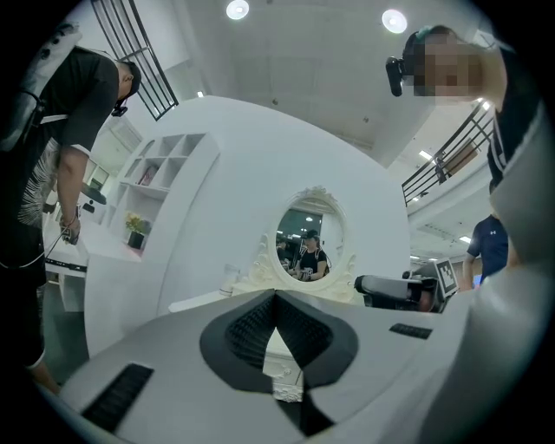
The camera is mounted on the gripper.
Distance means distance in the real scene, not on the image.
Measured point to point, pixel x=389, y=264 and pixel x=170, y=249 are 169.0 cm apart.
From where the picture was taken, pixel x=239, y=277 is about 76.7 cm away.
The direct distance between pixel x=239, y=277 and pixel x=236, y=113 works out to 214.9 cm.
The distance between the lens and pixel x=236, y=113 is 156.3 cm.
